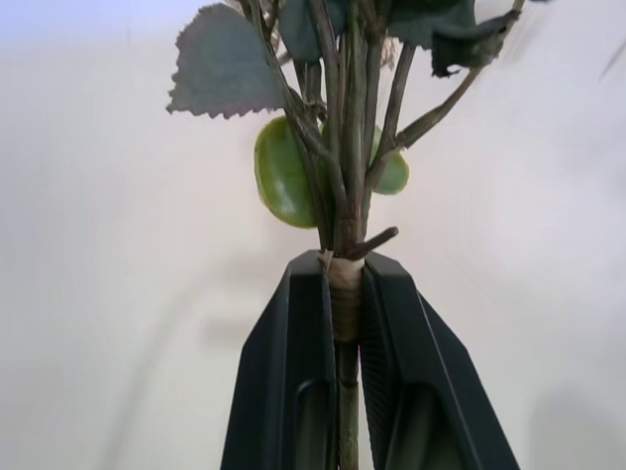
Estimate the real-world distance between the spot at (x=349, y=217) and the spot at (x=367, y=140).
1.9 cm
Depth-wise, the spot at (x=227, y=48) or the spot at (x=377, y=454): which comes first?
the spot at (x=377, y=454)
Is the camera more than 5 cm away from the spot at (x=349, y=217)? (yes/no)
yes
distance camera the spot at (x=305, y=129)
9.4 cm
